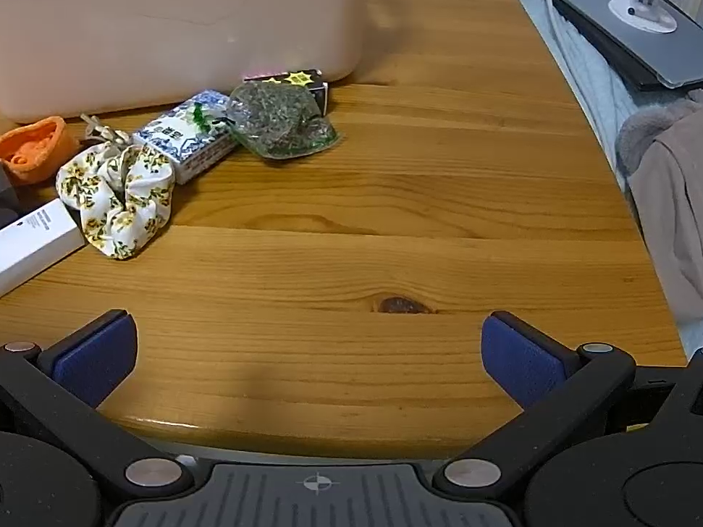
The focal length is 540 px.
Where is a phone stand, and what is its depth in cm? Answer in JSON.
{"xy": [646, 23], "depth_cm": 57.1}
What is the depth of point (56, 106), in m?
0.340
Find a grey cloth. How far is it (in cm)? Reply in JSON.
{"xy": [697, 190], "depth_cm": 44.5}
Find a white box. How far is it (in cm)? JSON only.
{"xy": [27, 247], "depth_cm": 25.3}
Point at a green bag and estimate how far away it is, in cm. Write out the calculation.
Pixel: (281, 121)
Opposite edges: (250, 81), (299, 156)
Size in the image = sqrt((299 - 250)^2 + (156 - 81)^2) = 90 px
True size ≈ 5.5 cm
Depth = focal length * true size / size in the image = 540 * 5.5 / 90 = 33.0 cm
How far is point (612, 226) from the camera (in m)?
0.281
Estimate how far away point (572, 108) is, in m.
0.369
